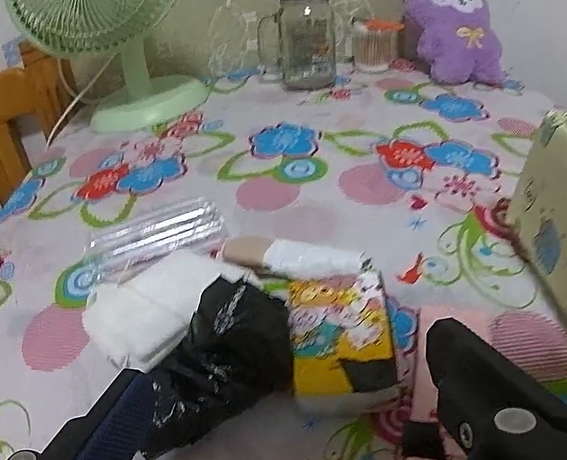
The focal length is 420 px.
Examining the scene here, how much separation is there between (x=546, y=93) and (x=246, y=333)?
2.741 feet

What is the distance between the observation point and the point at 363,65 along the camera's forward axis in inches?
23.83

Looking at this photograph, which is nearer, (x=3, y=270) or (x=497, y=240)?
(x=497, y=240)

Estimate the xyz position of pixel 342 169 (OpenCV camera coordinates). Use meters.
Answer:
(0.051, -0.053, 0.367)

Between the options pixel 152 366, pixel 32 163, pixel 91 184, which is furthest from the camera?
pixel 32 163

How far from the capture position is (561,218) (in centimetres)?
20.1

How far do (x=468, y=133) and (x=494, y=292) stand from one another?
236 millimetres

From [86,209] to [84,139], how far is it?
198mm

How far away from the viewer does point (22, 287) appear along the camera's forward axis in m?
0.28

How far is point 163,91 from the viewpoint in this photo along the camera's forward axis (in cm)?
54.7

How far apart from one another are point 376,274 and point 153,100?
42.1cm

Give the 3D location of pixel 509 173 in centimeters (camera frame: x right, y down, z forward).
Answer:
(20.3, -5.4, 34.2)

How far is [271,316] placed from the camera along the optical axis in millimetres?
192

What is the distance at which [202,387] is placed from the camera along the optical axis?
0.597 ft

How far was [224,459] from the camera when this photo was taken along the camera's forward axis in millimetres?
173

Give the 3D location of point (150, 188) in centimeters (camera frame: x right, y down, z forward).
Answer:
(-12.5, -4.0, 38.0)

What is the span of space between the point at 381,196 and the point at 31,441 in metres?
0.30

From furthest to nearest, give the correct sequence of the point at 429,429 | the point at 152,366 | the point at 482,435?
the point at 152,366
the point at 429,429
the point at 482,435

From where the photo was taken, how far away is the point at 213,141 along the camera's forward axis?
443mm

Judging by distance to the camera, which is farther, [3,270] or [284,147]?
[284,147]

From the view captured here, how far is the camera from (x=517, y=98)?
0.50 meters

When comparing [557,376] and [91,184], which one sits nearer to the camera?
[557,376]

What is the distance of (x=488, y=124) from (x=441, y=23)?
0.20 metres
